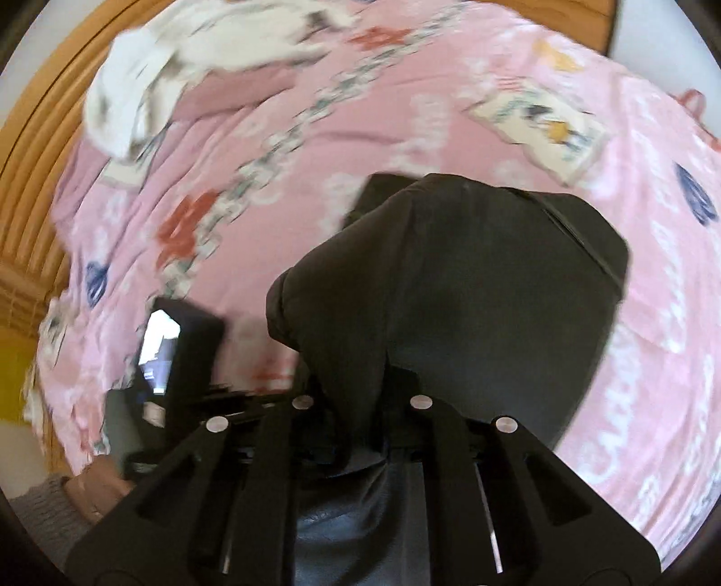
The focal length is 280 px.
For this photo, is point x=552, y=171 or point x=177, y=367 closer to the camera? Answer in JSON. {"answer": "point x=177, y=367"}
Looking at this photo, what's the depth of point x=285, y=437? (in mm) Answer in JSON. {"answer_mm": 65}
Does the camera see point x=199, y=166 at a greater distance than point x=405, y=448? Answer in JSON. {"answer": true}
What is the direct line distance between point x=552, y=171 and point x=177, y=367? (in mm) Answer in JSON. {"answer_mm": 404}
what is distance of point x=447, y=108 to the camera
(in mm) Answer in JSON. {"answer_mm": 313}
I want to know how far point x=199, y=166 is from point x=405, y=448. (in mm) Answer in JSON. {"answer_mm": 507}
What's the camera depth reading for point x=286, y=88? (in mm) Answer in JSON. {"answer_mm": 420}
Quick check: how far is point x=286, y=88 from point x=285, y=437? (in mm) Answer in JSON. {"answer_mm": 558}
